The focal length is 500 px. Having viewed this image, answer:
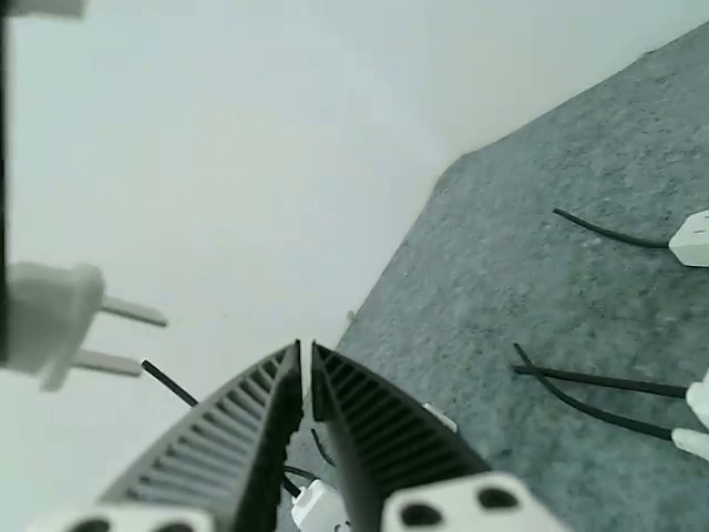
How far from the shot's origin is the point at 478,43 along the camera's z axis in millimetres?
626

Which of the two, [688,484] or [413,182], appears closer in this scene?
[688,484]

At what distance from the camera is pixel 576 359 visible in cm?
30.2

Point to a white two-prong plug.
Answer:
(57, 316)

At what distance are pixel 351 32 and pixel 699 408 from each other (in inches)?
25.46

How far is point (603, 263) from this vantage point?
0.349 metres

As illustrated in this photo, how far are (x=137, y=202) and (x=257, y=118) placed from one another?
187 mm

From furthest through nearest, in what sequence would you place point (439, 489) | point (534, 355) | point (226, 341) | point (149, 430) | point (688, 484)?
point (226, 341) > point (149, 430) > point (534, 355) > point (688, 484) > point (439, 489)

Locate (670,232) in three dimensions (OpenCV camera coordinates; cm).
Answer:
(20.5, -2.2, 32.3)

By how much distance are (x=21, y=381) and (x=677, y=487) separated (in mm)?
472

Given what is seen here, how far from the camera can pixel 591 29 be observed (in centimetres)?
54.9

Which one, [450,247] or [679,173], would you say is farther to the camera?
[450,247]

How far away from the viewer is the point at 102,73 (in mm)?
527

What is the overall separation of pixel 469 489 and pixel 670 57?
578mm

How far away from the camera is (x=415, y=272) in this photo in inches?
23.11

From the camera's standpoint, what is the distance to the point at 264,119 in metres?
0.624

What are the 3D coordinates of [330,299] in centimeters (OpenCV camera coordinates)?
(-2.6, 4.1, 61.4)

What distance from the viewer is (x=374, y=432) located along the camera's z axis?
9.4 cm
